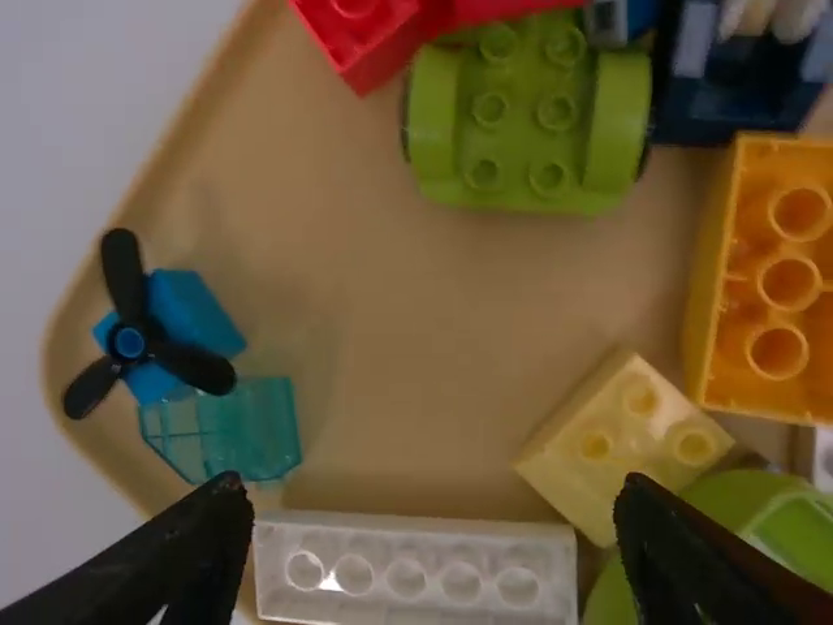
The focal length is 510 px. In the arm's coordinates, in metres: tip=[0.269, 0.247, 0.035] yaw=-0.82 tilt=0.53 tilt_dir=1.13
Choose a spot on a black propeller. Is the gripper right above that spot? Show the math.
Black propeller: pixel (126, 341)
Where the gripper would land: (474, 435)
Gap right in the image ≈ -0.100 m
Gap up in the image ≈ 0.030 m
Image right, in the arm's axes = (cos(yaw), sin(yaw)) = (cos(-0.82), sin(-0.82)) = (0.682, -0.731)
Image up, in the arm's axes = (-sin(yaw), cos(yaw)) = (0.731, 0.682)
Move = gap right × image right + gap up × image up = -0.100 × (0.682, -0.731) + 0.030 × (0.731, 0.682) = (-0.046, 0.094) m
Target = tip + move = (0.269, 0.247) + (-0.046, 0.094) = (0.223, 0.341) m
Length of the move = √((-0.046)² + 0.094²) = 0.105 m
Lined up (within 0.02 m)? 0.105 ≥ 0.02, so no
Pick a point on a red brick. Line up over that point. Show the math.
Red brick: pixel (362, 39)
Where the gripper would land: (474, 435)
Gap right in the image ≈ -0.027 m
Gap up in the image ≈ 0.114 m
Image right, in the arm's axes = (cos(yaw), sin(yaw)) = (cos(-0.82), sin(-0.82)) = (0.682, -0.731)
Image up, in the arm's axes = (-sin(yaw), cos(yaw)) = (0.731, 0.682)
Move = gap right × image right + gap up × image up = -0.027 × (0.682, -0.731) + 0.114 × (0.731, 0.682) = (0.065, 0.097) m
Target = tip + move = (0.269, 0.247) + (0.065, 0.097) = (0.334, 0.344) m
Length of the move = √(0.065² + 0.097²) = 0.117 m
Lined up already (within 0.02 m)? 0.117 ≥ 0.02, so no
